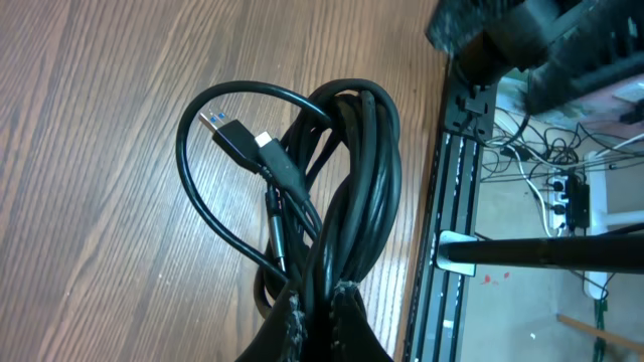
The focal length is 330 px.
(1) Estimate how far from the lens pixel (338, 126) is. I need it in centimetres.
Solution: 13.4
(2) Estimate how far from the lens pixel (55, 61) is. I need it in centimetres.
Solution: 37.5
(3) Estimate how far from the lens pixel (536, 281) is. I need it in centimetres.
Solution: 129.7
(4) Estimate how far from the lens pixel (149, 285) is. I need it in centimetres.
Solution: 34.5
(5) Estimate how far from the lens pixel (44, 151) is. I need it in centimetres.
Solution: 35.4
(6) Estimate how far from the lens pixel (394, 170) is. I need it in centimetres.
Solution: 10.9
